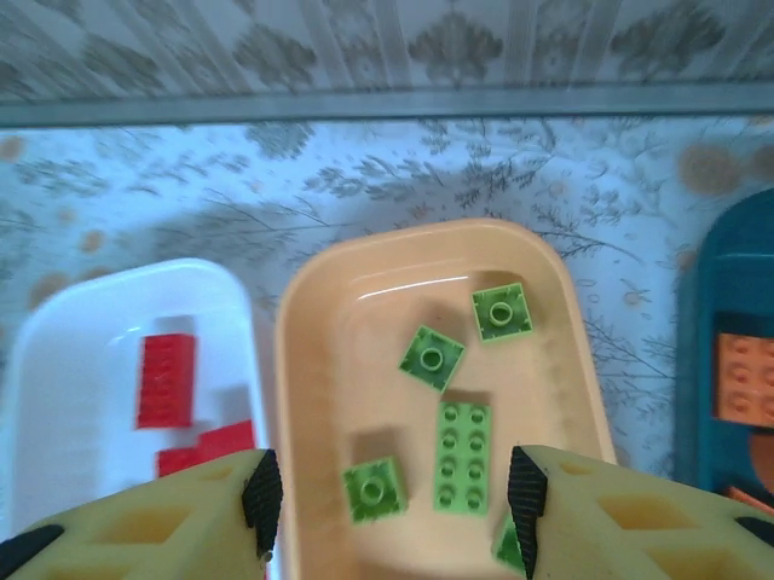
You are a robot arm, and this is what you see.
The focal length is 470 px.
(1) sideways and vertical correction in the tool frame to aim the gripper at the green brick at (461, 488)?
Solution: 41 millimetres right; 151 millimetres down
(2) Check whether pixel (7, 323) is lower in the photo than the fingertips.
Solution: no
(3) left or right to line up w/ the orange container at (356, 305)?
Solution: left
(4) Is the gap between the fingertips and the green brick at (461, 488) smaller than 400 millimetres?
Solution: yes
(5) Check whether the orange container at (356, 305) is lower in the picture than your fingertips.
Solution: no
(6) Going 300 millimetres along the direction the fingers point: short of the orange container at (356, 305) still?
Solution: no
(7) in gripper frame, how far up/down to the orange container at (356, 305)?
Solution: 74 millimetres down
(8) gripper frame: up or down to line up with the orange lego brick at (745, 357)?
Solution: down
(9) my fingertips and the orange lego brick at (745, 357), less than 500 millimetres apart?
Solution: yes
